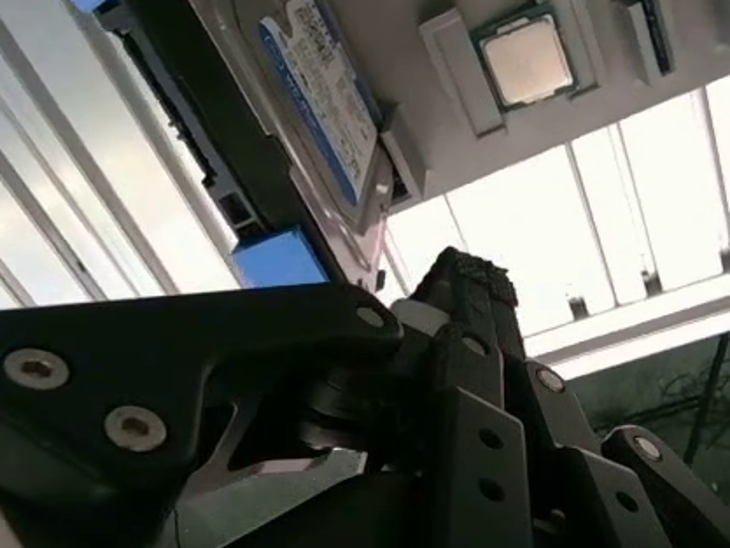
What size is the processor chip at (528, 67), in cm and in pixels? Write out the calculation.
Physical span ≈ 3.3 cm
Endpoints: (513, 20), (539, 98)
Span in pixels = √((539 - 513)² + (98 - 20)²) = 82 px
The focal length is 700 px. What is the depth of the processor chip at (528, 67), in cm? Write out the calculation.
Distance = focal length · physical span / span in pixels = 700 · 3.3 / 82 = 28.2 cm
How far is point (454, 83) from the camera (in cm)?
29.6
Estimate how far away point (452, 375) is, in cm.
10.8
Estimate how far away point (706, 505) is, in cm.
10.8
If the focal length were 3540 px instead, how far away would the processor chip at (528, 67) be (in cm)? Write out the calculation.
Distance = focal length · physical span / span in pixels = 3540 · 3.3 / 82 = 142.5 cm
